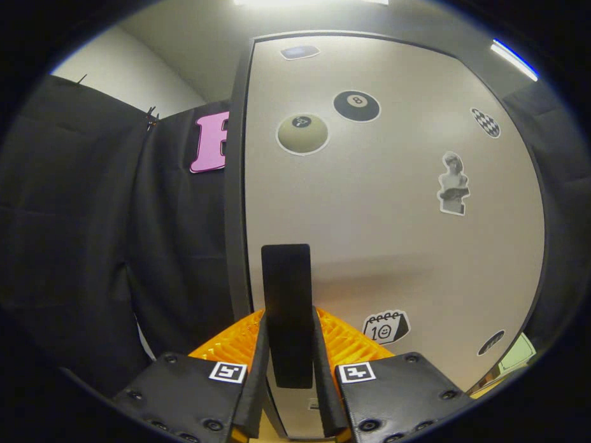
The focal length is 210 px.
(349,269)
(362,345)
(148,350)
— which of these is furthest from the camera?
(148,350)

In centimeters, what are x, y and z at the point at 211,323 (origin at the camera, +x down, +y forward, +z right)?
(44.4, 64.5, -32.3)

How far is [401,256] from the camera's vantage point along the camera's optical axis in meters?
0.142

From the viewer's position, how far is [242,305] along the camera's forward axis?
144 millimetres

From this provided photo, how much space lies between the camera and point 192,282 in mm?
644

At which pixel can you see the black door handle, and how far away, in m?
[286,308], 0.115 m

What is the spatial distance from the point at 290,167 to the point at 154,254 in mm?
761

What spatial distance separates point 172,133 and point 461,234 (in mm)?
1090

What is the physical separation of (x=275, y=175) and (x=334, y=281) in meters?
0.105

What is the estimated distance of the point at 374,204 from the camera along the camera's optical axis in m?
0.147

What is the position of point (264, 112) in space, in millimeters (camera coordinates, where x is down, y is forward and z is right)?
(-117, 165, -28)

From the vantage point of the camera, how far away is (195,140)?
0.728 m

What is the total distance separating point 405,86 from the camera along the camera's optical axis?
14.8 centimetres

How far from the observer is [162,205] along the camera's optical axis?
68.7 centimetres

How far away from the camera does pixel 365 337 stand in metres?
0.088

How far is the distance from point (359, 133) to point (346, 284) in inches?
5.52

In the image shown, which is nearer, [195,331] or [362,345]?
[362,345]

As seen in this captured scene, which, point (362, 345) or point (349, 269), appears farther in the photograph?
point (349, 269)

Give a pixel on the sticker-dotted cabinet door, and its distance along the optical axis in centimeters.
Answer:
[391, 244], 14.4 centimeters
